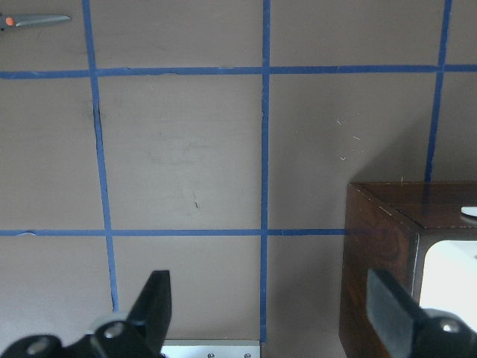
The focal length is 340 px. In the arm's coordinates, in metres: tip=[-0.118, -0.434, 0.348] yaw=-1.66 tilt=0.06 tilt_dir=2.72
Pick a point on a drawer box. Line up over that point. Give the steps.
Drawer box: at (384, 261)
Where the gripper would land: (253, 180)
Error right in the image: about 0.150 m
Error up in the image: about -0.078 m
Image right, in the arm's axes = (cos(yaw), sin(yaw)) = (cos(-1.66), sin(-1.66)) = (-0.089, -0.996)
Image up, in the arm's axes = (-sin(yaw), cos(yaw)) = (0.996, -0.089)
Move = error right * image right + error up * image up = 0.150 * (-0.089, -0.996) + (-0.078) * (0.996, -0.089) = (-0.091, -0.142) m
New position = tip + move = (-0.118, -0.434) + (-0.091, -0.142) = (-0.209, -0.576) m
Length of the move = sqrt((-0.091)^2 + (-0.142)^2) = 0.169 m
Lined up to begin with (within 0.02 m)? 0.169 >= 0.02, so no
